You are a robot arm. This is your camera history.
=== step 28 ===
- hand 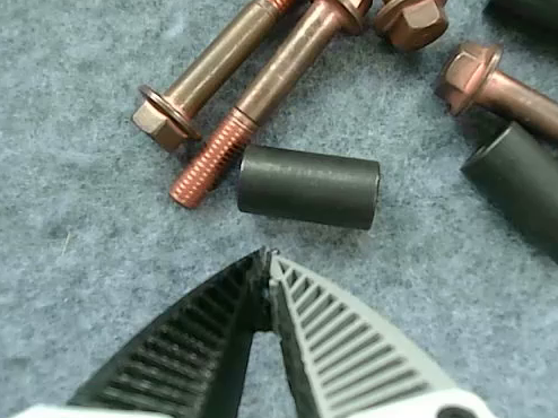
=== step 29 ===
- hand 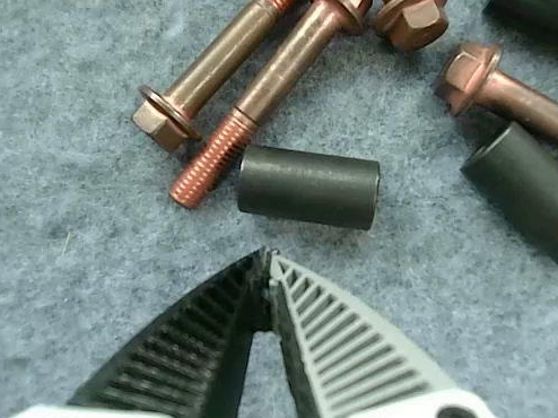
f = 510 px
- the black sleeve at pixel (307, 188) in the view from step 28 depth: 122 millimetres
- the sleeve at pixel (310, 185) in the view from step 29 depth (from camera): 122 millimetres
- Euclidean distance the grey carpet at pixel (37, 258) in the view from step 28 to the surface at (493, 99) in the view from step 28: 127 millimetres
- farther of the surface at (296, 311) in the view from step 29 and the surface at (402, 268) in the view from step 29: The surface at (402, 268) in the view from step 29
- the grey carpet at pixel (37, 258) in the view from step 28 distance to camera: 144 millimetres
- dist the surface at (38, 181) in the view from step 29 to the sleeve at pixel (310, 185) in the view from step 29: 78 millimetres
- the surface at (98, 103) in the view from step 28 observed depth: 146 millimetres
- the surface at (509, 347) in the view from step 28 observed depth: 130 millimetres
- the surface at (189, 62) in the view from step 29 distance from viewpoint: 143 millimetres
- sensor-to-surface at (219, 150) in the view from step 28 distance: 133 millimetres
